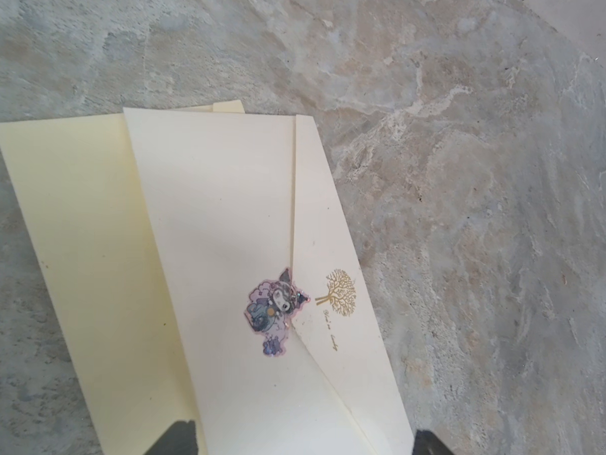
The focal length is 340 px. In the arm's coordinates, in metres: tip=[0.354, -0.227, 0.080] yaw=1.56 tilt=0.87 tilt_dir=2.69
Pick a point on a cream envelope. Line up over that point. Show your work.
Cream envelope: pixel (254, 247)
Where the gripper would land: (231, 409)
Error right in the image: about 0.007 m
Error up in the image: about 0.071 m
Image right, in the arm's axes = (cos(yaw), sin(yaw)) = (cos(1.56), sin(1.56)) = (0.011, 1.000)
Image up, in the arm's axes = (-sin(yaw), cos(yaw)) = (-1.000, 0.011)
Move = error right * image right + error up * image up = 0.007 * (0.011, 1.000) + 0.071 * (-1.000, 0.011) = (-0.071, 0.008) m
Goal = tip + move = (0.354, -0.227) + (-0.071, 0.008) = (0.283, -0.219) m
Length of the move = sqrt((-0.071)^2 + 0.008^2) = 0.071 m
Lined up already (within 0.02 m)? 0.071 >= 0.02, so no
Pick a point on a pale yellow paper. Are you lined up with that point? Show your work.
Pale yellow paper: pixel (72, 216)
Where the gripper would land: (231, 409)
Error right in the image: about -0.072 m
Error up in the image: about 0.074 m
Image right, in the arm's axes = (cos(yaw), sin(yaw)) = (cos(1.56), sin(1.56)) = (0.011, 1.000)
Image up, in the arm's axes = (-sin(yaw), cos(yaw)) = (-1.000, 0.011)
Move = error right * image right + error up * image up = -0.072 * (0.011, 1.000) + 0.074 * (-1.000, 0.011) = (-0.075, -0.071) m
Goal = tip + move = (0.354, -0.227) + (-0.075, -0.071) = (0.279, -0.298) m
Length of the move = sqrt((-0.075)^2 + (-0.071)^2) = 0.103 m
Lined up (within 0.02 m)? 0.103 >= 0.02, so no
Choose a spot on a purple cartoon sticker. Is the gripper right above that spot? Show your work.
Purple cartoon sticker: pixel (275, 310)
Where the gripper would land: (231, 409)
Error right in the image: about 0.021 m
Error up in the image: about 0.042 m
Image right, in the arm's axes = (cos(yaw), sin(yaw)) = (cos(1.56), sin(1.56)) = (0.011, 1.000)
Image up, in the arm's axes = (-sin(yaw), cos(yaw)) = (-1.000, 0.011)
Move = error right * image right + error up * image up = 0.021 * (0.011, 1.000) + 0.042 * (-1.000, 0.011) = (-0.042, 0.021) m
Goal = tip + move = (0.354, -0.227) + (-0.042, 0.021) = (0.312, -0.206) m
Length of the move = sqrt((-0.042)^2 + 0.021^2) = 0.047 m
Lined up (within 0.02 m)? 0.047 >= 0.02, so no
